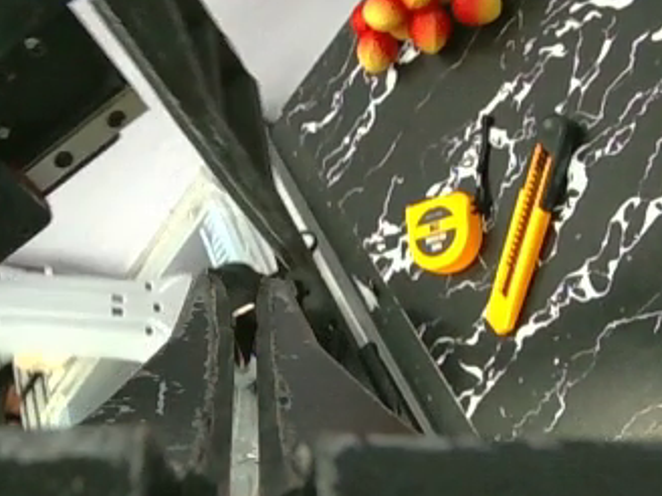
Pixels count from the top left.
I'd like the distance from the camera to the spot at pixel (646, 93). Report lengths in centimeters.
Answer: 54.3 centimeters
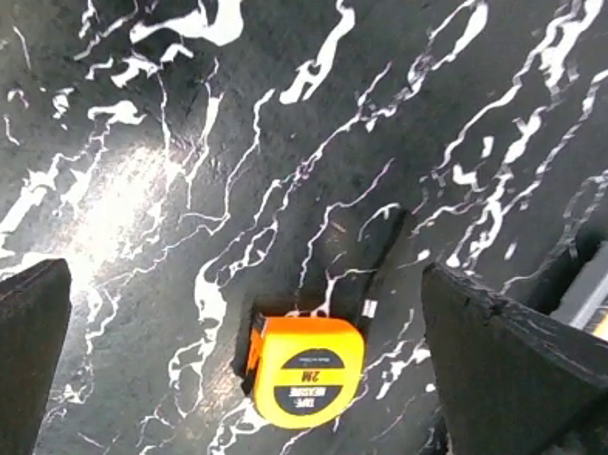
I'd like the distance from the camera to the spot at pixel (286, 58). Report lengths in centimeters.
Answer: 27.4 centimeters
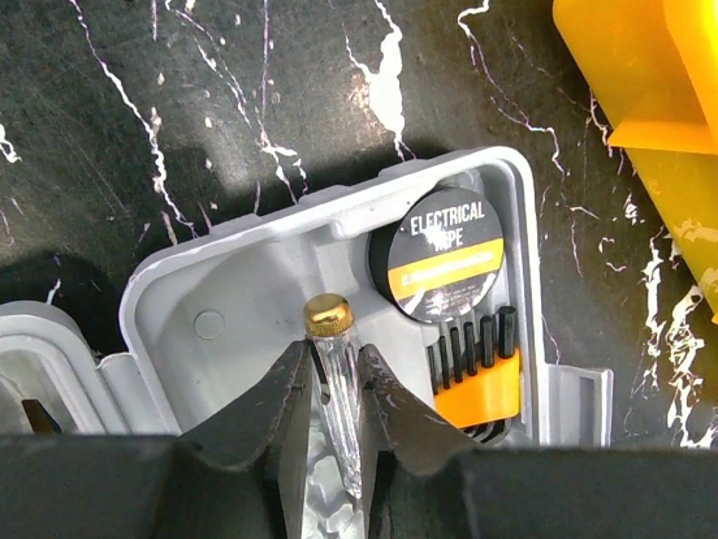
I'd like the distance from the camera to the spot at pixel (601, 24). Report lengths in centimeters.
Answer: 15.2 centimeters
